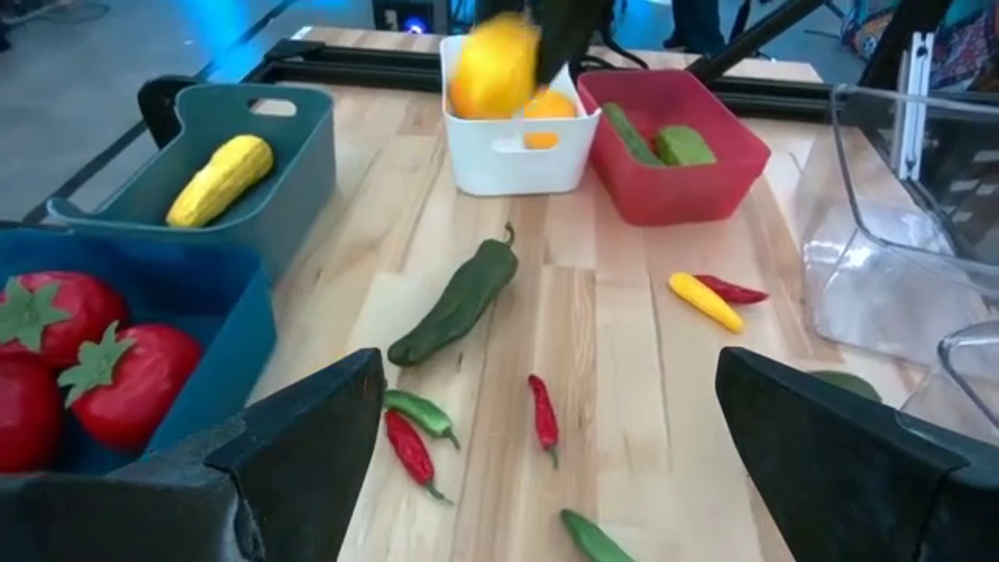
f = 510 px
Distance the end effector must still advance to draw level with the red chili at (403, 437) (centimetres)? 15.1 centimetres
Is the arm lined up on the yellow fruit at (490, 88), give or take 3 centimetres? no
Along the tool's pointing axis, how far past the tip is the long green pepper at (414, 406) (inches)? 6.7 inches
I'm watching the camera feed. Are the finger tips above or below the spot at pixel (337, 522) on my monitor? above
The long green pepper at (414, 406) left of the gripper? yes
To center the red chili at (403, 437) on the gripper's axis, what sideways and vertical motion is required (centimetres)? 7.0 centimetres left / 12.9 centimetres down
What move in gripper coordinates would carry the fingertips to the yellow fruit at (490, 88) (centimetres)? 1.9 centimetres left / 6.3 centimetres up / 20.7 centimetres forward
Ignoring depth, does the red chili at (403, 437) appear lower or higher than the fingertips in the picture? lower
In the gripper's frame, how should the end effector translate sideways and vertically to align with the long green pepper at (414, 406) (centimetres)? 6.6 centimetres left / 12.0 centimetres down
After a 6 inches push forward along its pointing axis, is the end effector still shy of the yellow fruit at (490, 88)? yes
